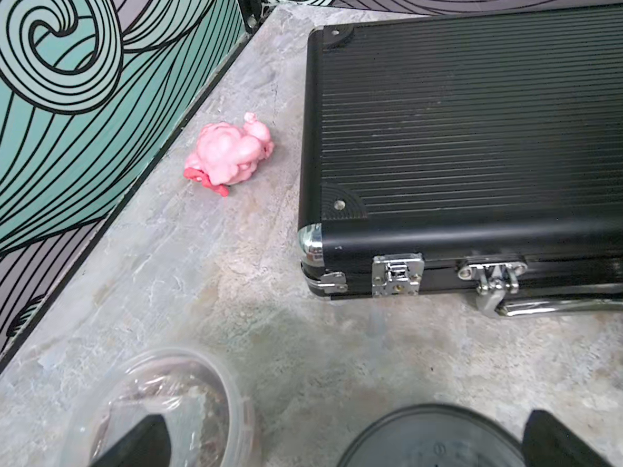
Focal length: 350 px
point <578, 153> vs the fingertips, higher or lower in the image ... higher
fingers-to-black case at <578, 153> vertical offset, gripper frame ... 0.031 m up
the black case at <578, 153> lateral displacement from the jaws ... 0.129 m right
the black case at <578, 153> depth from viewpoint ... 0.196 m
